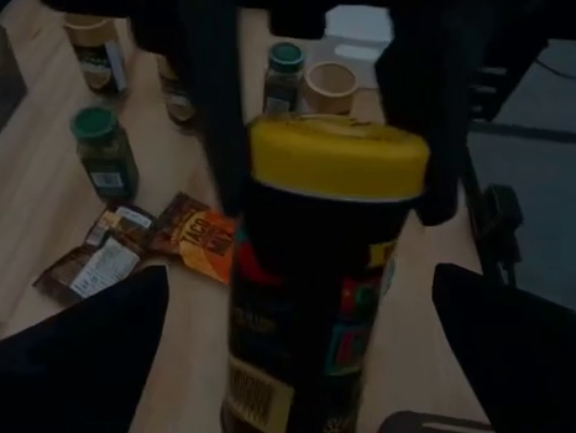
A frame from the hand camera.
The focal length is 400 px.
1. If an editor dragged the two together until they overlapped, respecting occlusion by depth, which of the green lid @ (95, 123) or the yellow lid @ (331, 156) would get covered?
the green lid
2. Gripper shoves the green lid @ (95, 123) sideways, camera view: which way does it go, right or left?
left
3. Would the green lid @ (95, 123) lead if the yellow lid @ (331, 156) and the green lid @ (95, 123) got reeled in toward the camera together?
no
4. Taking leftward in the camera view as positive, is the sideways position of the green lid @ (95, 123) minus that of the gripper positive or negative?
positive
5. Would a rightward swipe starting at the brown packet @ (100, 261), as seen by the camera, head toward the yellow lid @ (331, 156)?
yes
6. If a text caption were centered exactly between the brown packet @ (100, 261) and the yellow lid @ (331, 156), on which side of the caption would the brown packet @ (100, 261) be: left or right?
left
